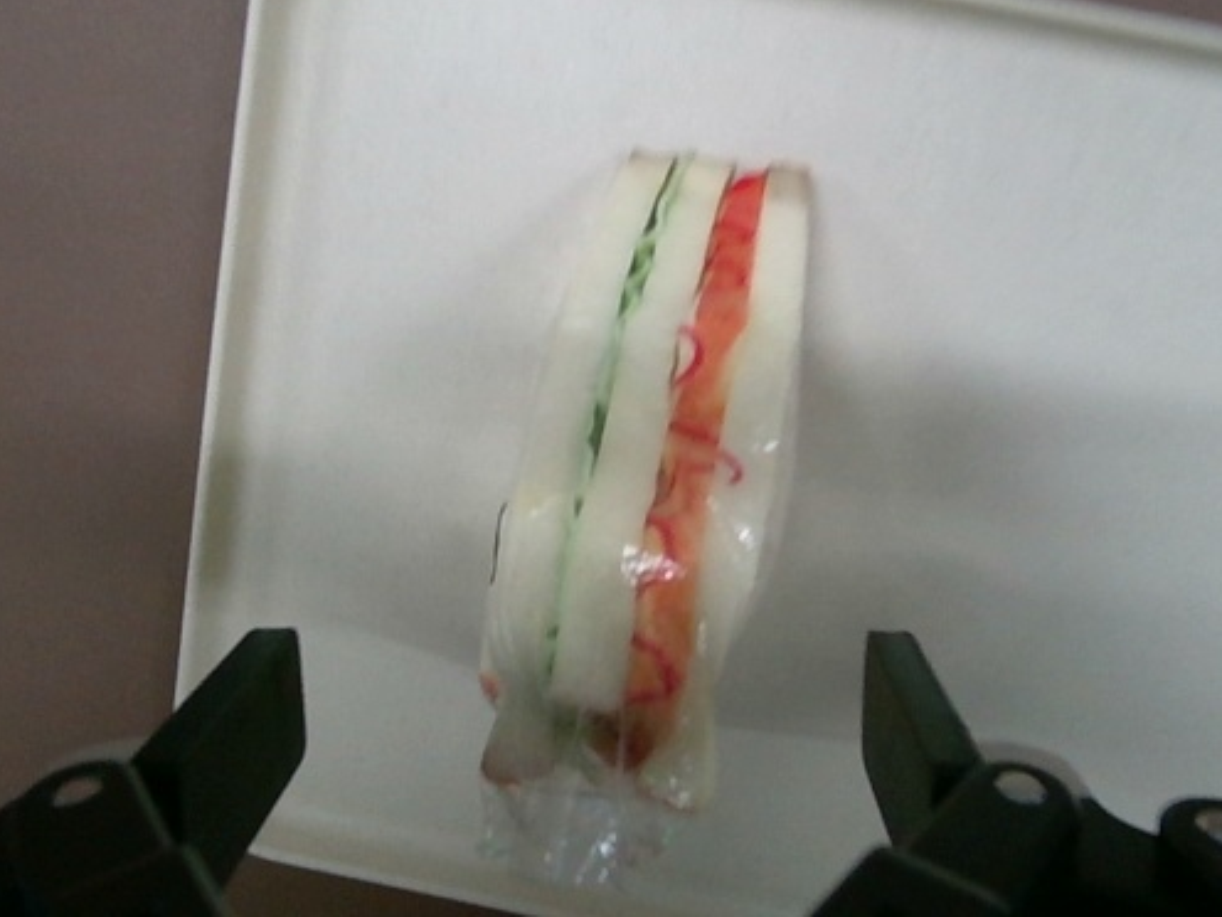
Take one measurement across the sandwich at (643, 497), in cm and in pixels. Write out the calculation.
Real span ≈ 13.8 cm
Edge pixels: (602, 768), (695, 156)
Span in pixels = √((695 − 602)² + (768 − 156)²) = 619 px
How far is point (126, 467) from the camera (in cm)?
26.8
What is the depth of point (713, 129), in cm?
24.0
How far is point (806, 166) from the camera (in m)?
0.24
